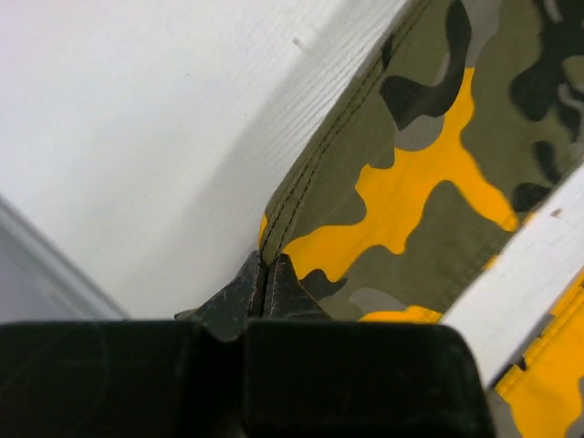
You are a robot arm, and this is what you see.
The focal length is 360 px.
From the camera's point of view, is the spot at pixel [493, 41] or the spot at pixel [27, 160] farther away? spot at pixel [27, 160]
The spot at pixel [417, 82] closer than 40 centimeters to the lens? Yes
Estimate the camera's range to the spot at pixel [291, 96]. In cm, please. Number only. 24.1
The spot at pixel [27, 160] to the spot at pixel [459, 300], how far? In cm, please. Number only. 32.1
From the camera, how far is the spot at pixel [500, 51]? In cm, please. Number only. 21.6
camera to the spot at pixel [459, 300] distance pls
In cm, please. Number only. 24.1
